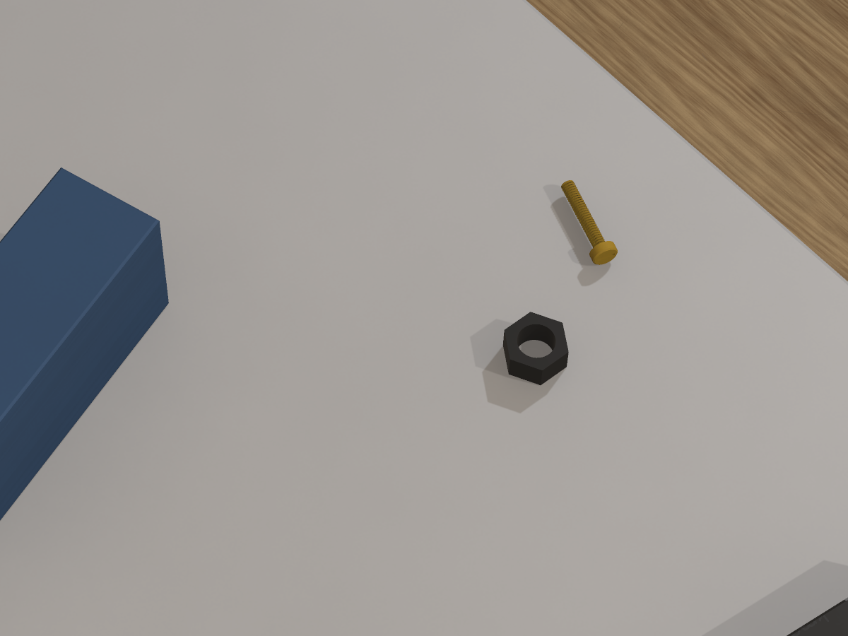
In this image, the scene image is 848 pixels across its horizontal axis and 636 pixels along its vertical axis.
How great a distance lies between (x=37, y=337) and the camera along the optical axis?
712 mm

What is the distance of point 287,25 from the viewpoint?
81.7cm

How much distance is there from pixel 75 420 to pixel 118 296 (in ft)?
0.13

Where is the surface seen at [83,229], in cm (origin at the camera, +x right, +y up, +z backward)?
(-8.9, 2.3, -72.9)

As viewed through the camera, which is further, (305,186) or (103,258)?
(305,186)

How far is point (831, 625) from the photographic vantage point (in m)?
0.69

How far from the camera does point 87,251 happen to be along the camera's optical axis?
0.72 metres

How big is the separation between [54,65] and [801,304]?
0.23 metres

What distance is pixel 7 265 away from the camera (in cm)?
72.3

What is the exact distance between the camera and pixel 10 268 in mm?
722

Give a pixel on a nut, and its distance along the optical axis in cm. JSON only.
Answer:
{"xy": [538, 332], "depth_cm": 76.1}

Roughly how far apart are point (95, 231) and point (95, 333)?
2.7 cm

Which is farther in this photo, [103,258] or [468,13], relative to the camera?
[468,13]

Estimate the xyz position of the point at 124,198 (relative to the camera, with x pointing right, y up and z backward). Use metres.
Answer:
(-0.084, 0.034, -0.785)

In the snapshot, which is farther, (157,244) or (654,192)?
(654,192)

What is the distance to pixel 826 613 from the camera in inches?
27.32

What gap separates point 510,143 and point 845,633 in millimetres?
184

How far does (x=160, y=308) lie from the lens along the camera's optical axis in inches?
30.06
